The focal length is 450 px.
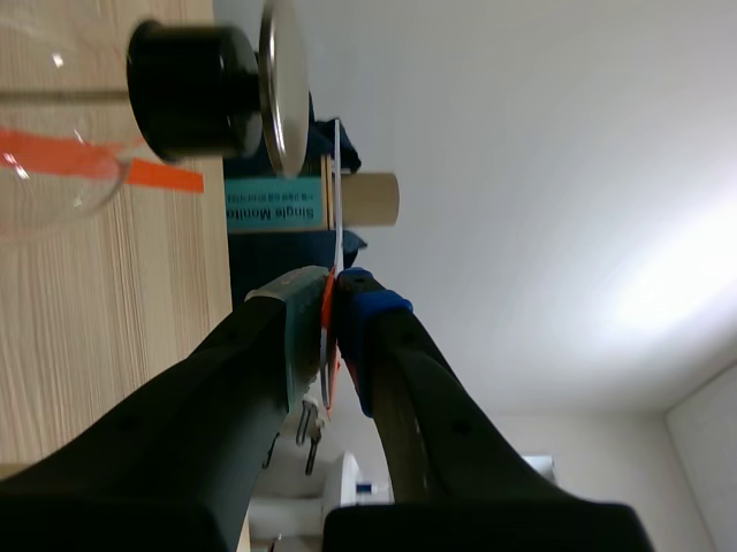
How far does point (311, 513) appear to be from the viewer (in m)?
2.17

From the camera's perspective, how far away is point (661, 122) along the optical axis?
3.344ft

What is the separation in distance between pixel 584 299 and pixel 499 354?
45.6 cm

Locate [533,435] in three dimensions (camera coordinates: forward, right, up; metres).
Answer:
(2.391, 0.845, -0.866)

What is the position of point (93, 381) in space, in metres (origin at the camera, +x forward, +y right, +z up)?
(0.272, -0.172, -0.066)

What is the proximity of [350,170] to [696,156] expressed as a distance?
93.7 centimetres

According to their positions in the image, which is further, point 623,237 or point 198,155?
point 623,237

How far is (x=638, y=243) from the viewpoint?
4.339 feet

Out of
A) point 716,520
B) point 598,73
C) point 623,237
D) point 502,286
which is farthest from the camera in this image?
point 716,520

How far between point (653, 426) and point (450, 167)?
208.9cm

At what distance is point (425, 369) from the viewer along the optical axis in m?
0.08

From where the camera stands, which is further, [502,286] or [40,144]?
[502,286]

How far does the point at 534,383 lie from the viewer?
2088 mm

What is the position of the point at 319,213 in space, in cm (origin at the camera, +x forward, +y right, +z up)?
(59.3, -7.3, 7.9)

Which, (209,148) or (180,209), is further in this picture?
(180,209)

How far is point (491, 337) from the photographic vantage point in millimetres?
1772

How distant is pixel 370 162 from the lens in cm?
112.1

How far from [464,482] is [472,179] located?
115.8 cm

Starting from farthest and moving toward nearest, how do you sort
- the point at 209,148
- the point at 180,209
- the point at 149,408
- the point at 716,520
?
the point at 716,520 → the point at 180,209 → the point at 209,148 → the point at 149,408

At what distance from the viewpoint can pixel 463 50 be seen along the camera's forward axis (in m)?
0.91

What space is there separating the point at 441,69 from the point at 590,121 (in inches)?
14.56

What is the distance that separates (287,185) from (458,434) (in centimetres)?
54.7

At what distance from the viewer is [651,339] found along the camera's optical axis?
1.76 metres
